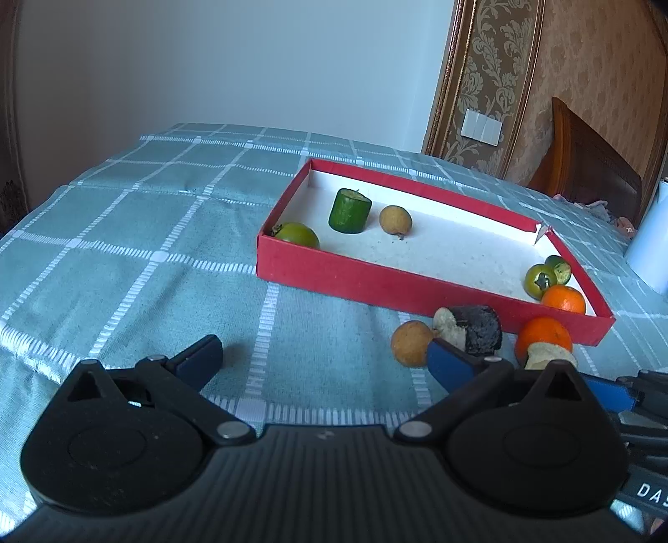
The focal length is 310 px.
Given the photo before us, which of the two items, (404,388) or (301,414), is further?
(404,388)

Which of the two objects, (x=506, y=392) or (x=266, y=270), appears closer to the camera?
(x=506, y=392)

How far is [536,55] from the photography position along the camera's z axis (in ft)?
2.340

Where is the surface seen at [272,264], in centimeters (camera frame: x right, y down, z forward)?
(-3.3, 0.0, 19.6)

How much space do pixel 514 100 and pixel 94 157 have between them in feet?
4.368

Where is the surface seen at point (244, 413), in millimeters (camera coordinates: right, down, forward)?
(-36, 68, 128)

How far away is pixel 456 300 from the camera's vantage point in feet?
0.614

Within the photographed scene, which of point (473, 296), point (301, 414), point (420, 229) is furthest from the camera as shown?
point (420, 229)

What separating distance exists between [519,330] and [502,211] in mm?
198

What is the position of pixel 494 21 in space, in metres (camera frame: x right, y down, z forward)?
(0.523, -0.745, 0.626)

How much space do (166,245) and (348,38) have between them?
763 millimetres

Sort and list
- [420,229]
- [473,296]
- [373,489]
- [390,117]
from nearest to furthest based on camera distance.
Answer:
[373,489] < [473,296] < [420,229] < [390,117]

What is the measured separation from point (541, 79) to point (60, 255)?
143.2 centimetres

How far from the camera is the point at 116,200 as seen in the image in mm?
263

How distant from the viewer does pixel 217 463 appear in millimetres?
48

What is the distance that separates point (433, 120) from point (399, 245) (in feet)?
2.264

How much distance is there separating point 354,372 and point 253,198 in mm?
213

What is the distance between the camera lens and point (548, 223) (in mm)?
466

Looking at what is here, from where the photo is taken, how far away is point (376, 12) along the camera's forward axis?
0.635 meters

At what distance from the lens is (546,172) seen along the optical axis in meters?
1.002

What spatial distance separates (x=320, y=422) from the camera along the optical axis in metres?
0.131

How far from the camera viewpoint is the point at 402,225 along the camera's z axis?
274mm

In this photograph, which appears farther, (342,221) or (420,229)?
(420,229)
